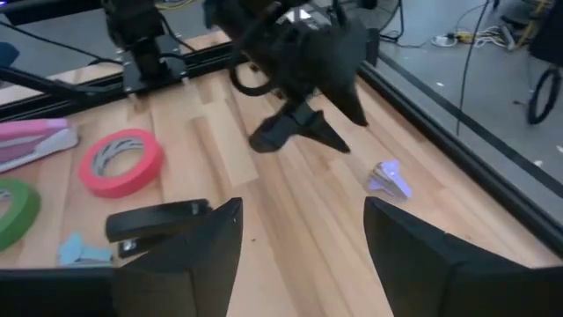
<question>Does nudging the purple staple remover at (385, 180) on its right side, as the camera sees it, move it closer or farther, relative to the green tape roll? Return JSON.</question>
<answer>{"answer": "closer"}</answer>
<question>Suppose the purple staple remover gets packed so it sits right over the green tape roll. In the photo, does the purple staple remover move left or right? Return JSON.</question>
<answer>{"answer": "left"}</answer>
